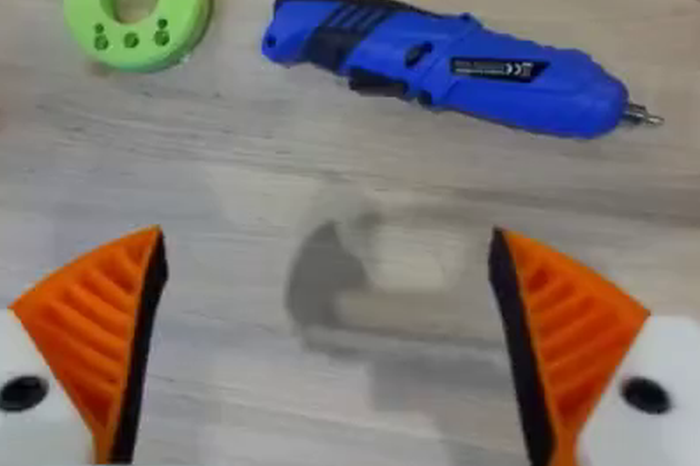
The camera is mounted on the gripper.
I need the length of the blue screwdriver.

22.0 centimeters

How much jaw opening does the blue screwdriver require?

5.1 centimeters

